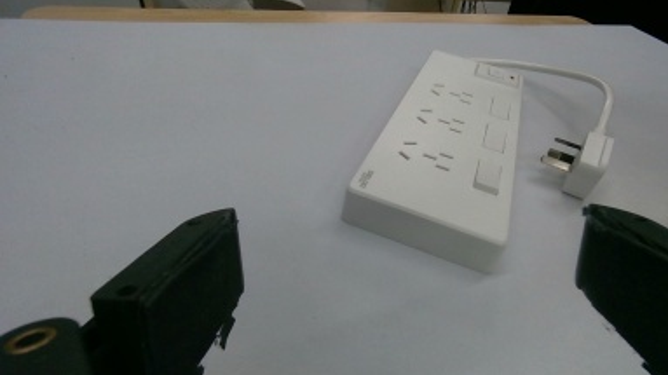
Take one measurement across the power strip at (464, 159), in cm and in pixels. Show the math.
Actual size ≈ 8.3 cm
Opposite edges: (385, 130), (514, 178)
Size in the image = √((514 − 385)² + (178 − 130)²) = 138 px
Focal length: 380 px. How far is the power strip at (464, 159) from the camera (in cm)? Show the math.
Distance = focal length × actual size / size in the image = 380 × 8.3 / 138 = 22.9 cm
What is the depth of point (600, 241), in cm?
7.6
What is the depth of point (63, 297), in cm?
15.7
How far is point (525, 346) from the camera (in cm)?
17.3
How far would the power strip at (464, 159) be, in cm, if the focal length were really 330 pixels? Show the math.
Distance = focal length × actual size / size in the image = 330 × 8.3 / 138 = 19.8 cm
